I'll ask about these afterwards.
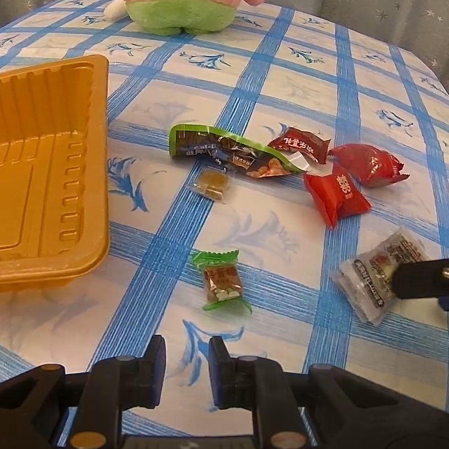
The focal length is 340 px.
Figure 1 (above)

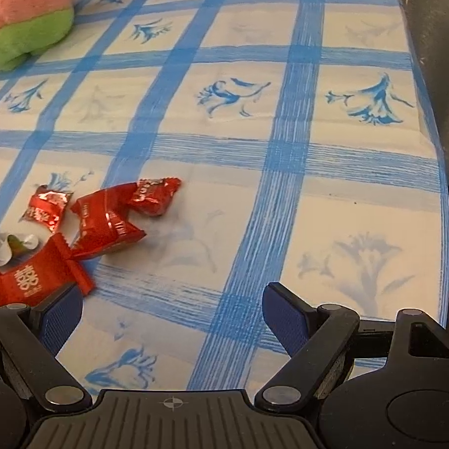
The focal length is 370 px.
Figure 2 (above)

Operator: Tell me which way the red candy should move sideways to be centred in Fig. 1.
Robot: Left.
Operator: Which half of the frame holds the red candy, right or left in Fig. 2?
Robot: Left.
